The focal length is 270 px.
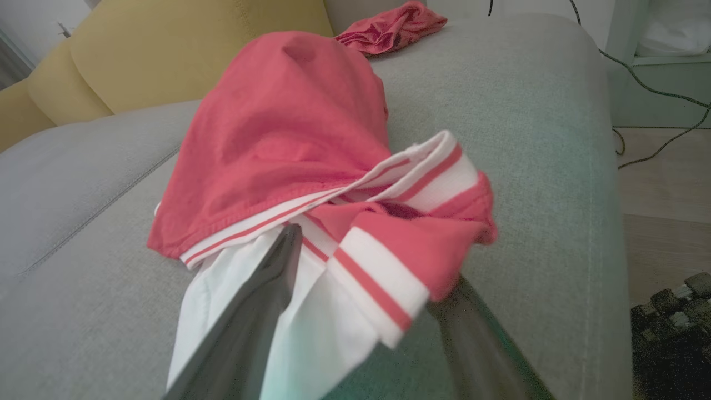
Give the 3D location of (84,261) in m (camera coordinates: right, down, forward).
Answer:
(-0.237, 0.044, 0.227)

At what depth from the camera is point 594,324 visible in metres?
0.113

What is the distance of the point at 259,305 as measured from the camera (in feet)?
0.235

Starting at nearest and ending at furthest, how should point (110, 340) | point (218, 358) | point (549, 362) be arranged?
1. point (218, 358)
2. point (549, 362)
3. point (110, 340)

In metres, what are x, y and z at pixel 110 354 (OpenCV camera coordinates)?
(-0.137, 0.080, 0.144)

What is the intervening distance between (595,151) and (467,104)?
10.5 centimetres

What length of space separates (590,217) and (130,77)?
134.0 cm

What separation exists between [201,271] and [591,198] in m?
0.237

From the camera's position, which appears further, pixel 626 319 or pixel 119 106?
pixel 119 106

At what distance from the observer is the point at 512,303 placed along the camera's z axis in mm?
122

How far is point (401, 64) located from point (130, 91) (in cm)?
119.2

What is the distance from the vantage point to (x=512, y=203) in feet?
0.520

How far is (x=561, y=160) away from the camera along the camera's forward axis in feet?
0.578

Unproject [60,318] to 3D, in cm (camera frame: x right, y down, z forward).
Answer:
(-20.9, 7.6, 17.9)

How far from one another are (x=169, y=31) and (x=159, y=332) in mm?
879

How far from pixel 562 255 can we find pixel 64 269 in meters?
0.383

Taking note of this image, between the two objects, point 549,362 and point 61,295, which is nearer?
point 549,362

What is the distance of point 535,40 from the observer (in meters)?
0.325

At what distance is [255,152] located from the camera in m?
0.170

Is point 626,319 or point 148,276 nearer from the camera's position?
point 626,319

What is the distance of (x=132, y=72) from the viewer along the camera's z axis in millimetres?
931

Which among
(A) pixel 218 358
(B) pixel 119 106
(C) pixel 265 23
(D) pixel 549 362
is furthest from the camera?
(B) pixel 119 106

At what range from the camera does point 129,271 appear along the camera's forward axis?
0.636 feet
